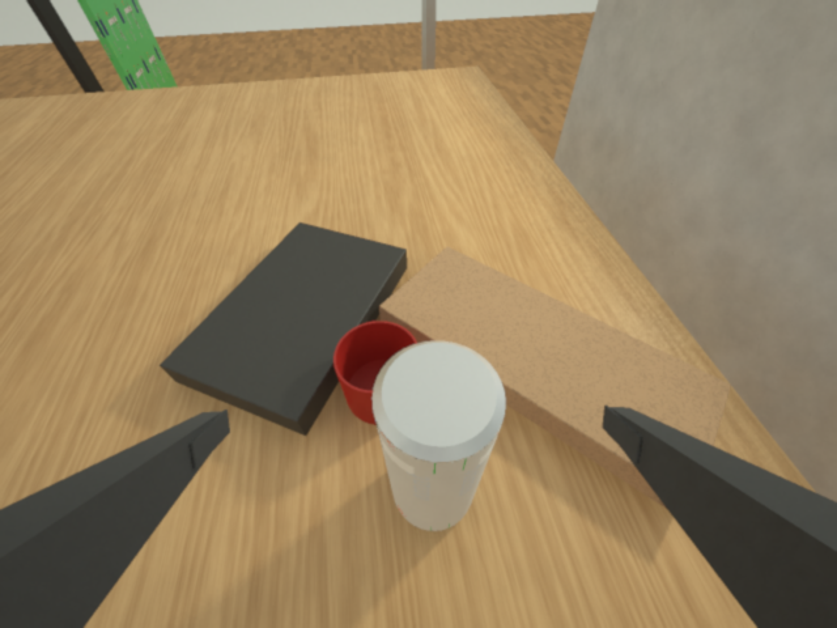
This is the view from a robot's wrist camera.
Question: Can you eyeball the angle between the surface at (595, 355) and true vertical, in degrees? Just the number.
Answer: 90

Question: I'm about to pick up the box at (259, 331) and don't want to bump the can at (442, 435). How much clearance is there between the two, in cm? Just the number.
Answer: 7

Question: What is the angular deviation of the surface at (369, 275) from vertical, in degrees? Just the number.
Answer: 90

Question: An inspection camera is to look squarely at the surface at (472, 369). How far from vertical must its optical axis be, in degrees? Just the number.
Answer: 0

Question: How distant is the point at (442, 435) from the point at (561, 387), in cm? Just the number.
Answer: 16

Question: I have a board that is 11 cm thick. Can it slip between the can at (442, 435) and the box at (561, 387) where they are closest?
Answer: nope

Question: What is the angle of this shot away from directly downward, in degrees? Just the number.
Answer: 40

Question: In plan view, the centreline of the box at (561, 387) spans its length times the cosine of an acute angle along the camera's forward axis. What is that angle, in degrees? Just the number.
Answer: 51

